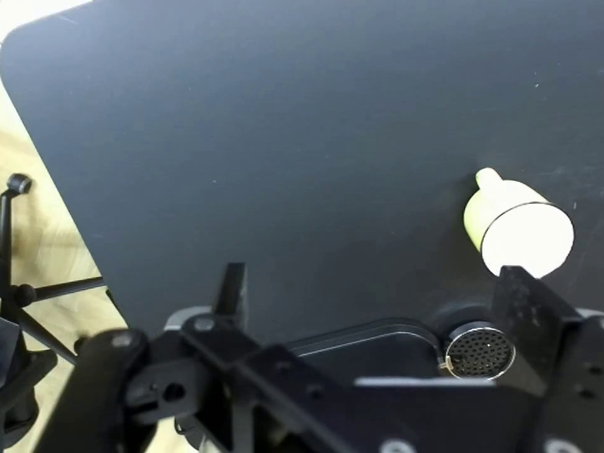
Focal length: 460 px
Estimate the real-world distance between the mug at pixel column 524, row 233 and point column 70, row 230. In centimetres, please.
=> That's roughly 134.8 centimetres.
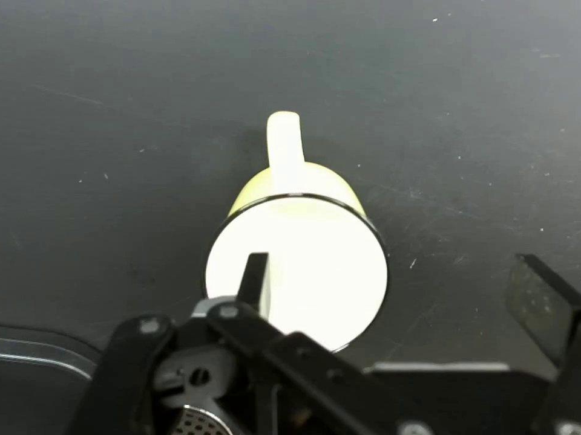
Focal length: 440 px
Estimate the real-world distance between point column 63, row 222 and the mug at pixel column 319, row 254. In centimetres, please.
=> That's roughly 19.3 centimetres.
